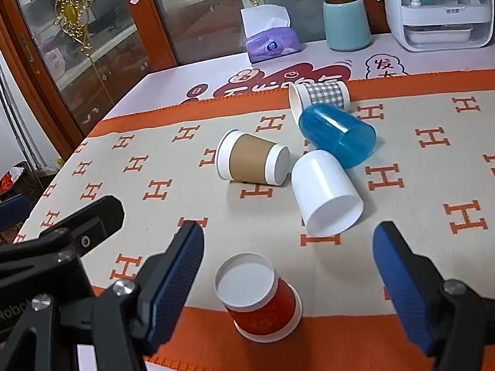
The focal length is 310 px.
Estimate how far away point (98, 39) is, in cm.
92.6
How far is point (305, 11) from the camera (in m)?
0.807
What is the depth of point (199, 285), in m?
0.315
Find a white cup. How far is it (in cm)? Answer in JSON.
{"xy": [327, 196], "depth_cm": 30.4}
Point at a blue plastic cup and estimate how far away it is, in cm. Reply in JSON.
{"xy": [337, 134], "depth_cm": 38.4}
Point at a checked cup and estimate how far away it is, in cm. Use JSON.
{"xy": [320, 96], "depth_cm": 47.0}
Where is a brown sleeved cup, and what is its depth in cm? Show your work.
Position in the image: (255, 159)
Endpoints: (247, 183), (260, 137)
Size in pixels = √((260 − 247)² + (183 − 137)²) = 48 px
Real size ≈ 6.3 cm
Distance from the camera = focal length × real size ÷ size in pixels = 310 × 6.3 ÷ 48 = 40.7 cm
